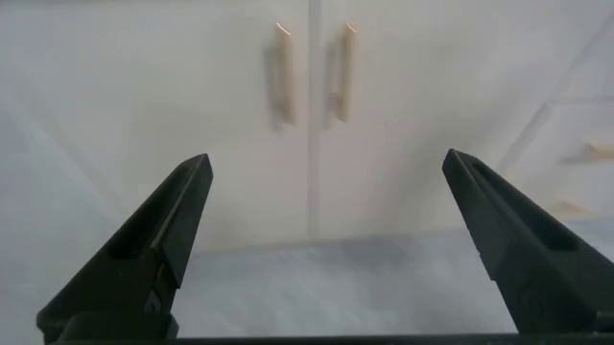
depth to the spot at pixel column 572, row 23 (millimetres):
415
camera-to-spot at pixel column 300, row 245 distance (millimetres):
932
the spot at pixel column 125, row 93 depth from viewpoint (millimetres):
433
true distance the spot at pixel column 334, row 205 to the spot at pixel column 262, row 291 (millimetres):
344
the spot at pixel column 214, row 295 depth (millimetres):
852
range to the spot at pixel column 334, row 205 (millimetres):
718
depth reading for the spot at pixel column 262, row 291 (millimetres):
862
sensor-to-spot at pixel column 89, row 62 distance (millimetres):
393
